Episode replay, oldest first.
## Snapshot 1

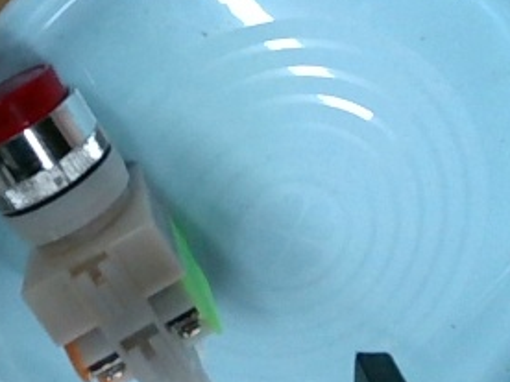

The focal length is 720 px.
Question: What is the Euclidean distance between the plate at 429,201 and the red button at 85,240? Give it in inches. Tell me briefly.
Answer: It's about 3.9 in.

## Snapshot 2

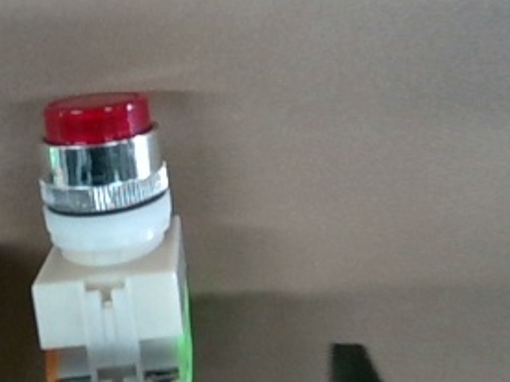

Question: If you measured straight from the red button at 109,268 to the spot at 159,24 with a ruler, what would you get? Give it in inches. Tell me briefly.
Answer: About 2.3 in apart.

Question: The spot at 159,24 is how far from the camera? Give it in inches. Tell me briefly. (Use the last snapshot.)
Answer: 6.6 in, roughly.

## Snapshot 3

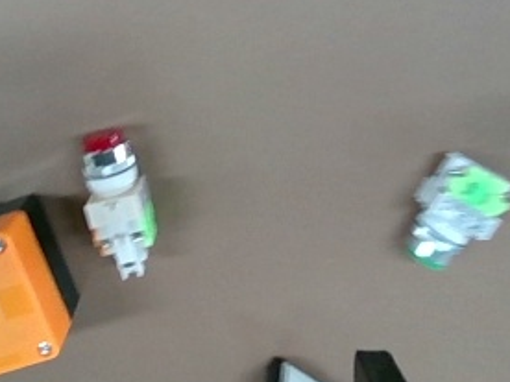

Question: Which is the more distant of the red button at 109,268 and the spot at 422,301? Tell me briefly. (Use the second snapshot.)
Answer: Probably the spot at 422,301.

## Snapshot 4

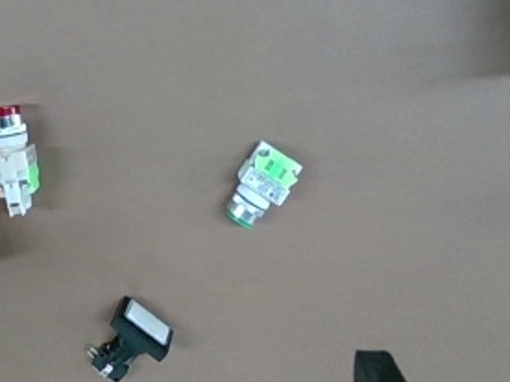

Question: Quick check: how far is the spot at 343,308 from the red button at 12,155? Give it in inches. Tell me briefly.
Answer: Around 11.6 in, point to point.

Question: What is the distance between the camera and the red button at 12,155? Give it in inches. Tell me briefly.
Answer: Estimated at 20.7 in.

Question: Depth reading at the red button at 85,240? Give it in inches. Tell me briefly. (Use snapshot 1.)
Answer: Looks like 5.7 in.

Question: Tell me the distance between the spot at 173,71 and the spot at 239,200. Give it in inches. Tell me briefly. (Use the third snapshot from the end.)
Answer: The distance is about 1.4 in.

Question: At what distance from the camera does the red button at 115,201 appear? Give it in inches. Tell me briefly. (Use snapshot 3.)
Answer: 15.7 in or so.

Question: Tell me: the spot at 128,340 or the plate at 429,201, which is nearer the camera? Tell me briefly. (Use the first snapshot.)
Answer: The spot at 128,340, by the look of it.

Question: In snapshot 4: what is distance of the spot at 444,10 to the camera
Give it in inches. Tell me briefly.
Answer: Close to 22.4 in.

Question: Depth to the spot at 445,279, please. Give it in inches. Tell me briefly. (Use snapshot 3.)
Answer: Estimated at 18.1 in.

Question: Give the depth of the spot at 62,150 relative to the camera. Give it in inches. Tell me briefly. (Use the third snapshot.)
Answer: It's about 16.6 in away.

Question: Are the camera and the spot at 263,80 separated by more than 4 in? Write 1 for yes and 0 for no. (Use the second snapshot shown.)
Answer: 1

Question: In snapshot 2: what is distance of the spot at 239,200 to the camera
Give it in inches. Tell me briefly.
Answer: Roughly 7.2 in from the viewpoint.

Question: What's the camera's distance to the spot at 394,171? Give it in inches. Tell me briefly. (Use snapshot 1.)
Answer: That's 7.6 in.

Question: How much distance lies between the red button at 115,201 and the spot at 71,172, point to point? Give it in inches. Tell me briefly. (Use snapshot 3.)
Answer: Straight line: 1.8 in.

